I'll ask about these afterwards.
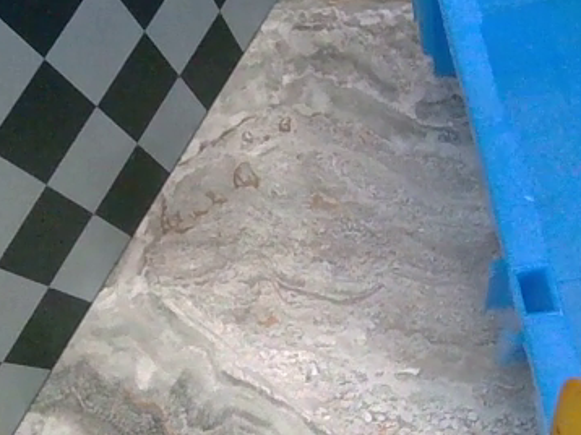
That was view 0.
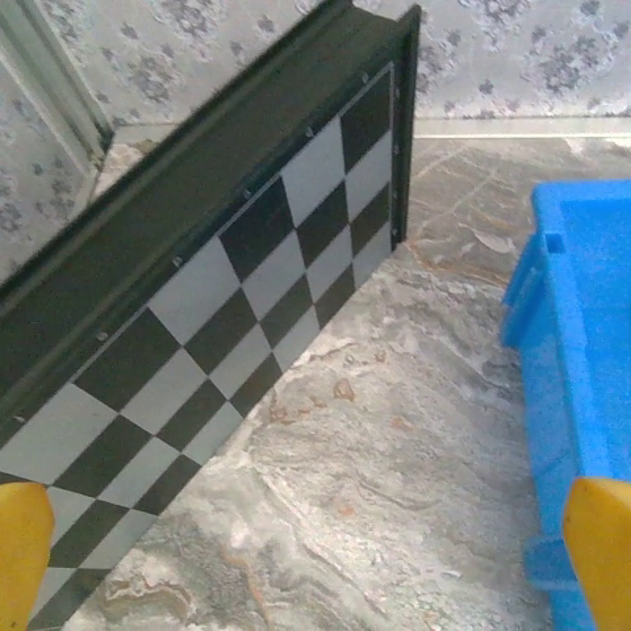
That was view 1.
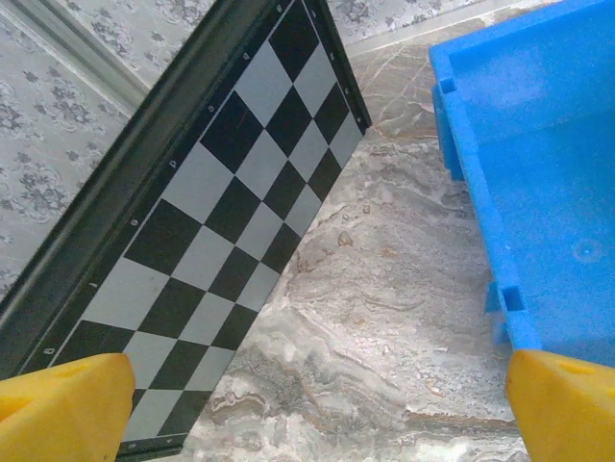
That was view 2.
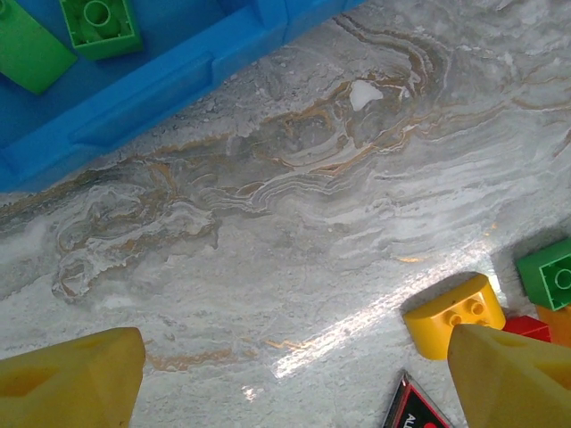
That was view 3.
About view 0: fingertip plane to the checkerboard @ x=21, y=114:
6 in
